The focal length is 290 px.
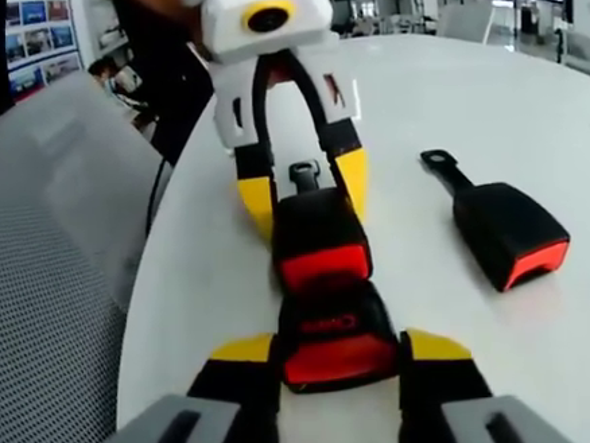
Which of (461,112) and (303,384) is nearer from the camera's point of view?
(303,384)

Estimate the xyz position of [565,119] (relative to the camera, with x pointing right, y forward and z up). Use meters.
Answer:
(0.385, 0.248, 0.147)

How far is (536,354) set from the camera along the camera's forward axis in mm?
87

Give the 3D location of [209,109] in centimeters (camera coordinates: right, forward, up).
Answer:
(-19.1, 56.4, 23.8)

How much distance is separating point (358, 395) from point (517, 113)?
0.399m

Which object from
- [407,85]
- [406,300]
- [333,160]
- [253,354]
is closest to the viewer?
[253,354]

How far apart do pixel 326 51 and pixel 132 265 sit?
237 millimetres

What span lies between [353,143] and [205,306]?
0.138 m

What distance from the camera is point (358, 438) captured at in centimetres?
9.0

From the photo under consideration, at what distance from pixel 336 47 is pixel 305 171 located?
11.0cm

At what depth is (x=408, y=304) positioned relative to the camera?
0.441ft

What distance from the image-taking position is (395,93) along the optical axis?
1.317 feet

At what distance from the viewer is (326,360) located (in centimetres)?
10.0

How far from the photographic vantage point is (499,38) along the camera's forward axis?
11.308ft

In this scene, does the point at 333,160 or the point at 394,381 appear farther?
the point at 333,160

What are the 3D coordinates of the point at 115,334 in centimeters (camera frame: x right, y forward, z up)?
(-14.0, 17.4, -8.7)

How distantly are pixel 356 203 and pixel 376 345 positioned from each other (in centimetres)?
10.1

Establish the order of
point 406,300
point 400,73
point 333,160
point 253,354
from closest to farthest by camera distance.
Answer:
point 253,354
point 406,300
point 333,160
point 400,73

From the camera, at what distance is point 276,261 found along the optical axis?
14.2 cm

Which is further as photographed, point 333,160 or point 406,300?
point 333,160

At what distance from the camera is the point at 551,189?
16.5 cm

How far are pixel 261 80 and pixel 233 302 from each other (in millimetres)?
144

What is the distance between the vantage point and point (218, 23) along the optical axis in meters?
0.120
